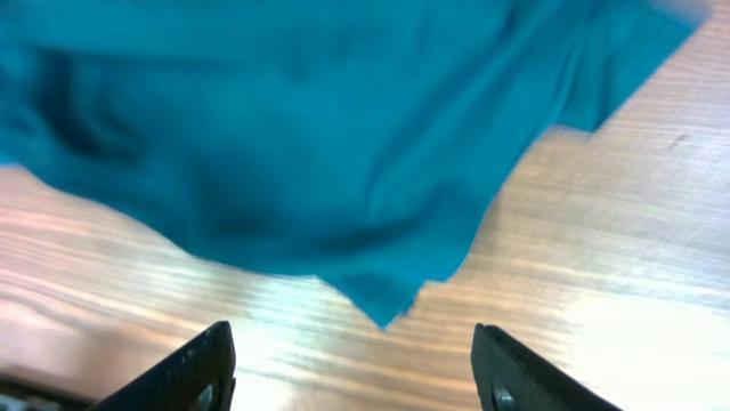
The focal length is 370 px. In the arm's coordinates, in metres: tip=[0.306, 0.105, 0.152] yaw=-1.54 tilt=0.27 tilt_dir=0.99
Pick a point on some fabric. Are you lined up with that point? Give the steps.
Fabric: pixel (305, 130)
Spot straight below the gripper: (416, 192)
Gap right in the picture: about -0.079 m
Gap up in the picture: about 0.038 m
Picture right, in the arm's axes = (cos(yaw), sin(yaw)) = (cos(-1.54), sin(-1.54)) = (0.031, -1.000)
Picture up, in the arm's axes = (-sin(yaw), cos(yaw)) = (1.000, 0.031)
Move = gap right * picture right + gap up * picture up = -0.079 * (0.031, -1.000) + 0.038 * (1.000, 0.031) = (0.036, 0.080) m
Target = tip + move = (0.306, 0.105) + (0.036, 0.080) = (0.342, 0.185) m
Distance to move = sqrt(0.036^2 + 0.080^2) = 0.088 m
Lined up (within 0.02 m)? 0.088 >= 0.02, so no
